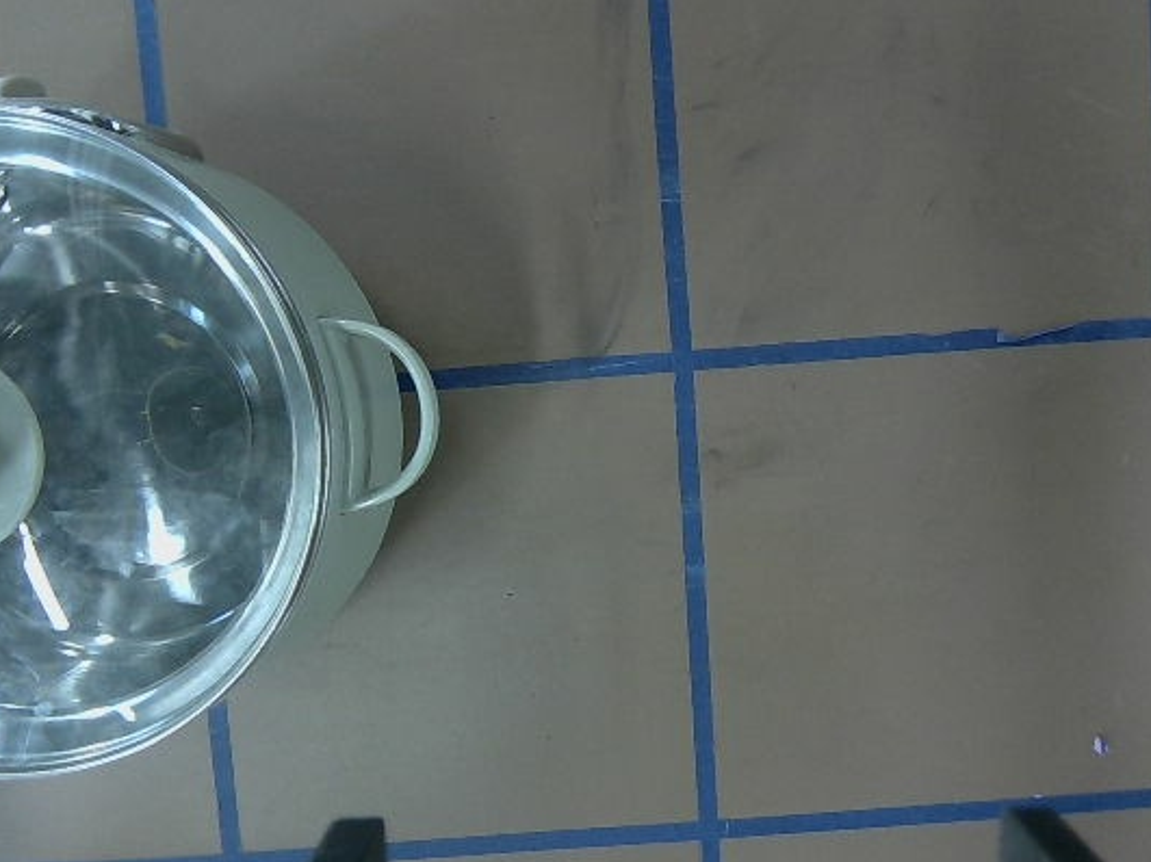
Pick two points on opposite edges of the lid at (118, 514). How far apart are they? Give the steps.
Physical span ≈ 22.1 cm
Edges: (118, 139), (118, 754)
Span in pixels = 754 - 139 = 615 px
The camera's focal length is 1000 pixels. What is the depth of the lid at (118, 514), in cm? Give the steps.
Distance from the camera = focal length × physical span / span in pixels = 1000 × 22.1 / 615 = 35.9 cm
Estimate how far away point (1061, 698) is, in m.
0.502
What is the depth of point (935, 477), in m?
0.490
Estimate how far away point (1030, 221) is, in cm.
47.7
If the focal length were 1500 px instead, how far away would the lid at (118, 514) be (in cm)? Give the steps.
Distance from the camera = focal length × physical span / span in pixels = 1500 × 22.1 / 615 = 53.9 cm
